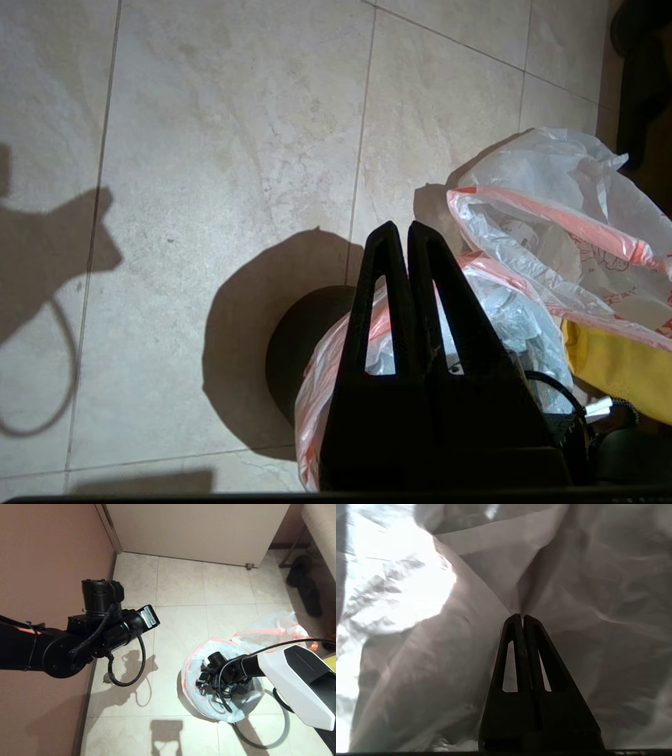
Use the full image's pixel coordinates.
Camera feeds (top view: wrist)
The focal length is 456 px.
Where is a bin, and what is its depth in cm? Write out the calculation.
Pixel: (296, 336)
Opposite edges: (272, 398), (328, 286)
Size in the image = sqrt((328 - 272)^2 + (398 - 286)^2) = 125 px
True size ≈ 15.8 cm
Distance = focal length * true size / size in the image = 456 * 15.8 / 125 = 57.6 cm
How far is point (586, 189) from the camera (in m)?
0.648
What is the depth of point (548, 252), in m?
0.671
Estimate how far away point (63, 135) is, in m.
0.466
